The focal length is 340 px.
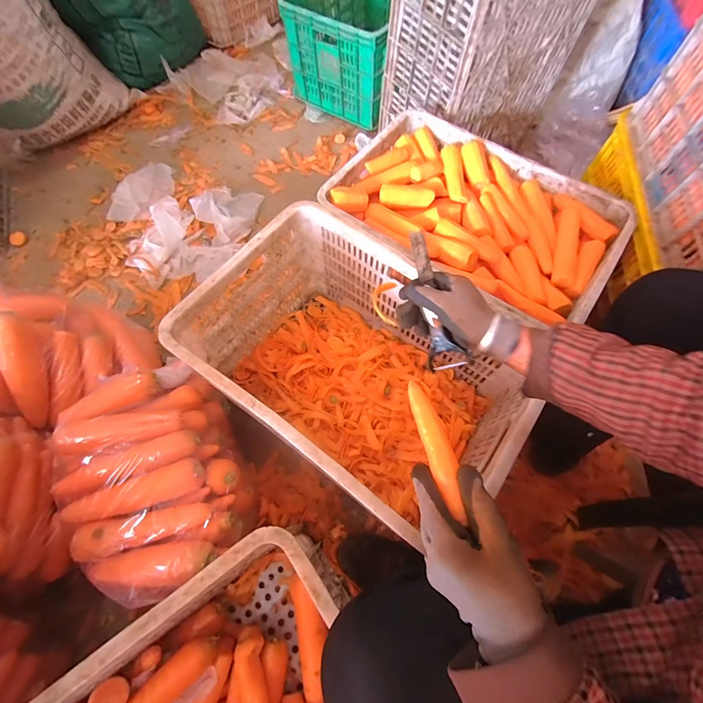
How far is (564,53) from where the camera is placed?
0.797 metres

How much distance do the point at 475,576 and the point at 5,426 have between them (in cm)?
67.0

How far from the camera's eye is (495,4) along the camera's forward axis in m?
0.618

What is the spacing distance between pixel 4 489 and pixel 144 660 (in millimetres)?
318

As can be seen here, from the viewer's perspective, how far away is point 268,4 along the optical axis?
136.9 centimetres

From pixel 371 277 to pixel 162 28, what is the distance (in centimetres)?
120.2

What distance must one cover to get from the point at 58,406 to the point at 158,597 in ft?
1.221

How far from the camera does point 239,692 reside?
497 mm

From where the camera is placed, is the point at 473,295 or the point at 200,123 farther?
the point at 200,123

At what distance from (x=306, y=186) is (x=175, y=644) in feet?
3.498

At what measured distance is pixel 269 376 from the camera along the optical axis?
2.403 feet

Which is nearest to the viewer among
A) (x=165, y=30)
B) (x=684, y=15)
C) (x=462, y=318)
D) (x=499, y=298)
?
(x=462, y=318)

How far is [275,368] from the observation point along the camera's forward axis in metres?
0.746

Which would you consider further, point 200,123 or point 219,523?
point 200,123

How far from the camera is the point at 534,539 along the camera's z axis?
2.040 feet

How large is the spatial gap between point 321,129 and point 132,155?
59.9 cm

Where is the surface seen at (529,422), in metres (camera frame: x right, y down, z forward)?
(0.246, 0.098, 0.473)

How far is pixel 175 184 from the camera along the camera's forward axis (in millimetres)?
1024

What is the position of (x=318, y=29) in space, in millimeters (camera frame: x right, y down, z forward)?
(-92, -898, 957)

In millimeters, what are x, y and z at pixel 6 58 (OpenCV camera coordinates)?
(-884, -752, 880)

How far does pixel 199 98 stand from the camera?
1.181 metres

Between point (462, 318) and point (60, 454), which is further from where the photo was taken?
point (60, 454)

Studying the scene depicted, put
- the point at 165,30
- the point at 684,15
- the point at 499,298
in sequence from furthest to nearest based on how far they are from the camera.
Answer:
the point at 165,30 > the point at 684,15 > the point at 499,298
